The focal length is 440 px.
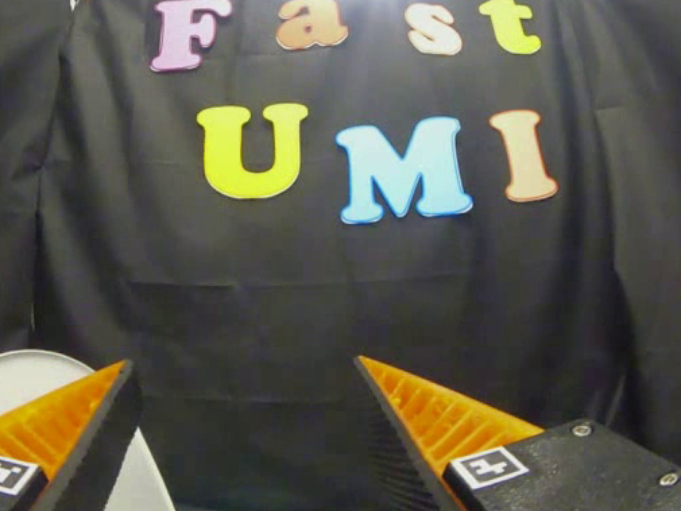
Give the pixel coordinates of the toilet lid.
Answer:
(8, 384)

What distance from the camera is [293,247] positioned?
1.157 m

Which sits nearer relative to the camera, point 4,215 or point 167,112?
point 4,215

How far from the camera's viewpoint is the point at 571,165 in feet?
3.743

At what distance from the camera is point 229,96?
3.997ft

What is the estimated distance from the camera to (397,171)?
46.27 inches

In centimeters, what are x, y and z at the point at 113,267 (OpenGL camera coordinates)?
(-62.2, -5.8, -111.9)

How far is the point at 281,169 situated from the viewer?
3.906 feet

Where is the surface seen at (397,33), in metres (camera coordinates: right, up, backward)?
(0.211, 0.787, -1.229)

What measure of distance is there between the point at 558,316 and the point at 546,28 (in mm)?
1070

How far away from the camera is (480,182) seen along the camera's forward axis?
115.9 cm

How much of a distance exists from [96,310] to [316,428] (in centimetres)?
71.1

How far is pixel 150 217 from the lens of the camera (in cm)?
114.7

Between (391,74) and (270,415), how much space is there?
1.160 metres

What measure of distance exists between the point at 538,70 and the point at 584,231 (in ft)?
1.954

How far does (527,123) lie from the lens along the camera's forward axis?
116.8 cm
